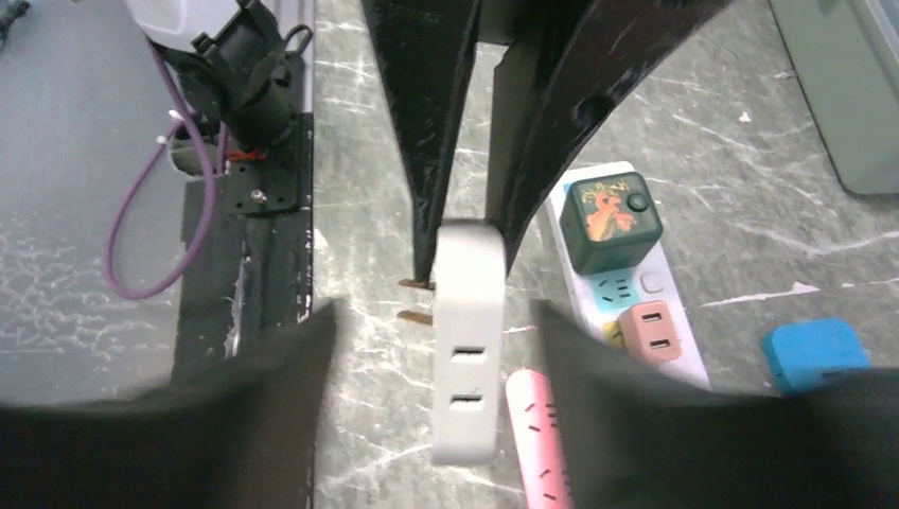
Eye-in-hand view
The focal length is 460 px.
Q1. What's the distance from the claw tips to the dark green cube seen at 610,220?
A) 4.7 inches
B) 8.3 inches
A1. B

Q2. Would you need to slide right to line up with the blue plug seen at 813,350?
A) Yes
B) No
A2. A

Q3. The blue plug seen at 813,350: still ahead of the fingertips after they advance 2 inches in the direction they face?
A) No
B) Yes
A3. B

